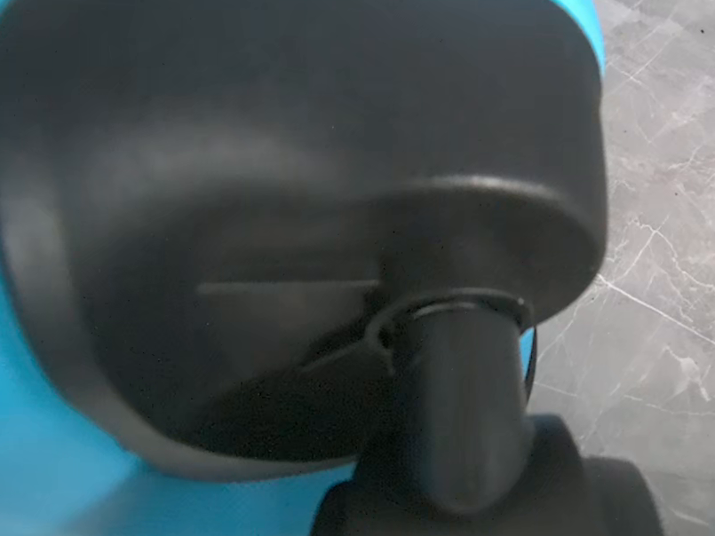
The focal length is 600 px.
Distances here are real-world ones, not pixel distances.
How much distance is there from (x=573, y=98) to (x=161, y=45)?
0.041m

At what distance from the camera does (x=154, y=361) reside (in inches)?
2.79

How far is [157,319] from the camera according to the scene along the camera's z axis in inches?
2.67

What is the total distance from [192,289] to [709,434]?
31.6 cm

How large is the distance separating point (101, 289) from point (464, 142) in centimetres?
3.7

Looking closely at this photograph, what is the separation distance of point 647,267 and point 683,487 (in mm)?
120

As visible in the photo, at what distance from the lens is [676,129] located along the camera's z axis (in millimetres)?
364

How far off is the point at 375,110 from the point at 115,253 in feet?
0.089

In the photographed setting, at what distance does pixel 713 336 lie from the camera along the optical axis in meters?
0.310

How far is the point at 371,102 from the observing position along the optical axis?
0.200 ft

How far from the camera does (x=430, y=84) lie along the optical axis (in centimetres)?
6.2

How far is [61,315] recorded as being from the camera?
6.7 centimetres

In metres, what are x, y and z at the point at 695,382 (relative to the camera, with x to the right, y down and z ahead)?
(0.189, 0.060, 0.298)

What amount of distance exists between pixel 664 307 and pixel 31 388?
318mm

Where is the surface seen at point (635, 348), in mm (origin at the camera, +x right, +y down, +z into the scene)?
(154, 42, 305)

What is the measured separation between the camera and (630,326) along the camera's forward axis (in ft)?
1.014

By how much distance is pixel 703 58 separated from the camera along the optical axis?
0.391m

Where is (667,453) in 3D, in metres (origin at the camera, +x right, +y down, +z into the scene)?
(0.164, 0.093, 0.283)
